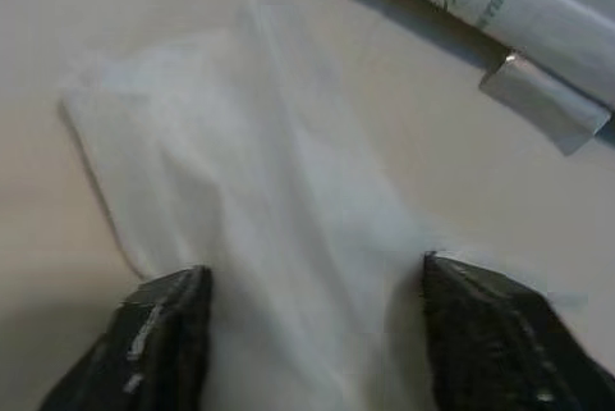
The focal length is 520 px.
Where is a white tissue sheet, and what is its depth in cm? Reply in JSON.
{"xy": [233, 163], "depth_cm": 10.4}
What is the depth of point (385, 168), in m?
0.11
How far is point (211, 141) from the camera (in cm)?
10.5
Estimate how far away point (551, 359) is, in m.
0.07
